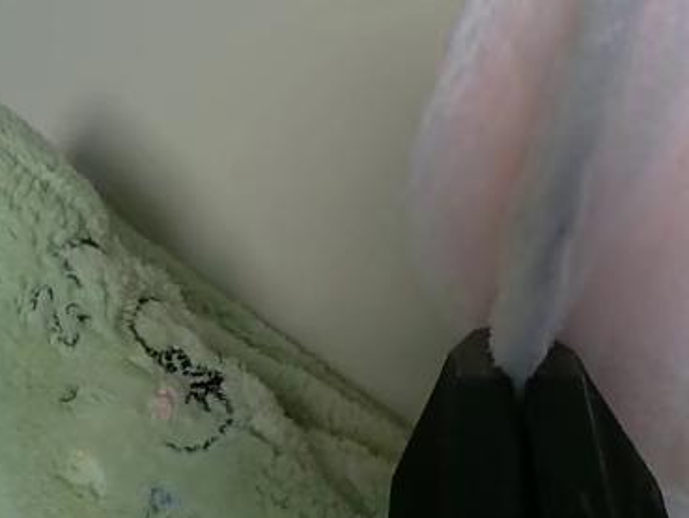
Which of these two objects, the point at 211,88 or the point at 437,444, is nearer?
the point at 437,444

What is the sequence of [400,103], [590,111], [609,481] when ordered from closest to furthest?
[609,481]
[590,111]
[400,103]

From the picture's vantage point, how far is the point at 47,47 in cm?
23.7

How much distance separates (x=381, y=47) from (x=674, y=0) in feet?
0.24

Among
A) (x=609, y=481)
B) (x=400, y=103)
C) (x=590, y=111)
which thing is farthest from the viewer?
(x=400, y=103)

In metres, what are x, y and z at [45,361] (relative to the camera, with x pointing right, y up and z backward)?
(-0.059, -0.021, -0.154)

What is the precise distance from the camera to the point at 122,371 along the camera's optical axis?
5.64 inches

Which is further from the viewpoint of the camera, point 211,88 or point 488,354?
point 211,88

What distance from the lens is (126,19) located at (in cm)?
22.3

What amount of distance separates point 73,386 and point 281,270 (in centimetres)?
5.9

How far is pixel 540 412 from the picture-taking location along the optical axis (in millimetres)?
90

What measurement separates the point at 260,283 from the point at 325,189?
0.097ft

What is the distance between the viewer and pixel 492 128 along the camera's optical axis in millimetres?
162

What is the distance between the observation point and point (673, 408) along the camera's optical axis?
0.418 ft

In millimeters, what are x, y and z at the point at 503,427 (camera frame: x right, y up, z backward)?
(19, -21, -87)

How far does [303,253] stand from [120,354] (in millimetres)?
58

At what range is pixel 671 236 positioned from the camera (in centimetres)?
12.9

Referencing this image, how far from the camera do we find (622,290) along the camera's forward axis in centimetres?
13.2

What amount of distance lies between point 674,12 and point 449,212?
0.06m

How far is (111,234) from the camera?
150 mm

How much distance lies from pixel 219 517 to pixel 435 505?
0.07 m

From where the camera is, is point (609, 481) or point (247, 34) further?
point (247, 34)

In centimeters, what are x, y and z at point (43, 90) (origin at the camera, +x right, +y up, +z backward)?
(-9.1, 5.1, -23.6)
